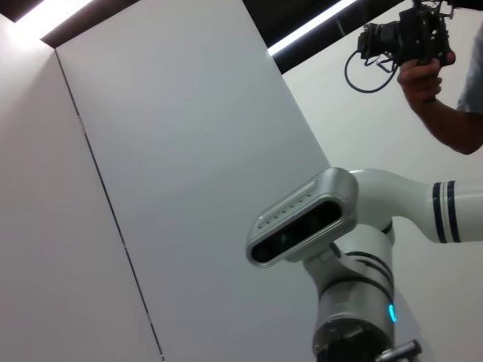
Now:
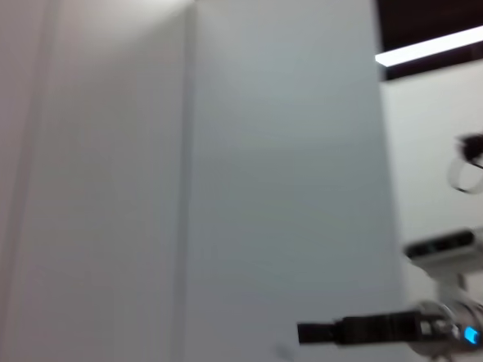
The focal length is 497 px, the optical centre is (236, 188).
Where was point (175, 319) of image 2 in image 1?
out of view
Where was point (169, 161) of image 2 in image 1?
[98, 232]
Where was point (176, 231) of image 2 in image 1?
[130, 303]
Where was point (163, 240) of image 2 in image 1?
[119, 319]
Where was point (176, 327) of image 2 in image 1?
out of view
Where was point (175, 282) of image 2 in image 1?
[148, 358]
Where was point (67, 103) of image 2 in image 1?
out of view
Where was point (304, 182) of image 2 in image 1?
[246, 205]
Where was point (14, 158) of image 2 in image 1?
out of view
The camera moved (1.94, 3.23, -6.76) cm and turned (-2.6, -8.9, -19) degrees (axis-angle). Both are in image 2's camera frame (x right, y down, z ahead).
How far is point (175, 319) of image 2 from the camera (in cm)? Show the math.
Match in image 1: out of view, so can't triangulate
Estimated depth ≈ 101.5 cm
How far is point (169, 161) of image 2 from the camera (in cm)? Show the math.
Match in image 1: (98, 232)
Lens distortion: small
Without the rotation = (98, 232) rotated by (2.6, 8.9, 19) degrees = (174, 175)
Shift in y = 175 − 161 = 14 px
Pixels from centre = 175 − 188 = -13 px
Depth = (focal length × move down − pixels from centre × move ahead) ÷ shift = (497 × 3.23 − (-13) × (-6.76)) ÷ 14 = (1605.31 − 87.88) ÷ 14 = 1517.43 ÷ 14 = 108.4 cm
